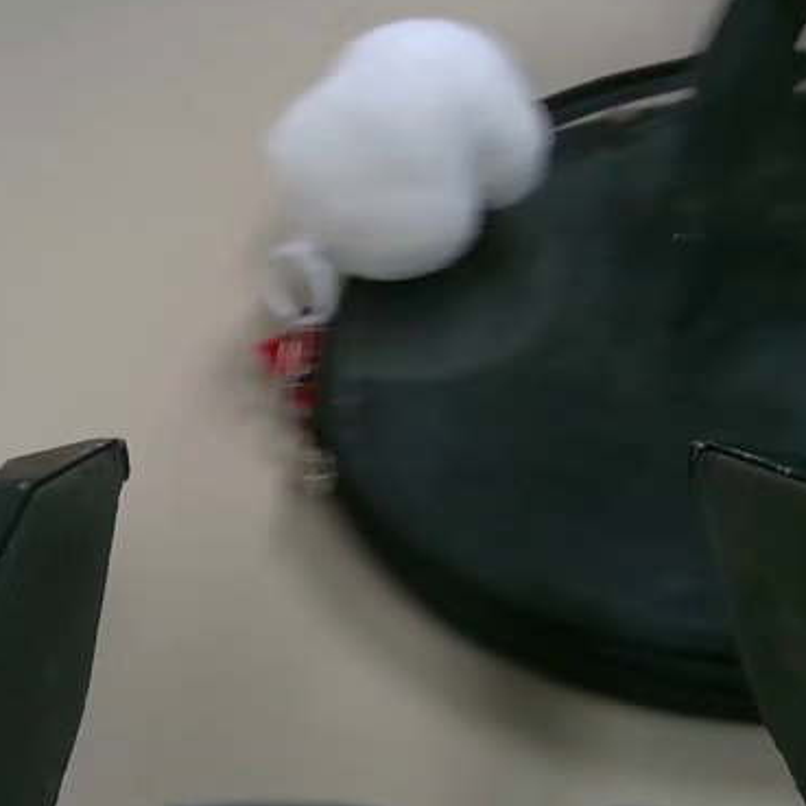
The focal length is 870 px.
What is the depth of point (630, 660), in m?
0.143
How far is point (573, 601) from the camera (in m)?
0.150
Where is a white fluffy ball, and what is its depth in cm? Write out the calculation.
Pixel: (407, 145)
Edges: (310, 241), (505, 53)
Apparent size = sqrt((505 - 310)^2 + (241 - 53)^2) = 271 px
Physical size: about 6.3 cm
Distance = focal length * physical size / apparent size = 870 * 6.3 / 271 = 20.2 cm
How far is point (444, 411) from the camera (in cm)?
18.7
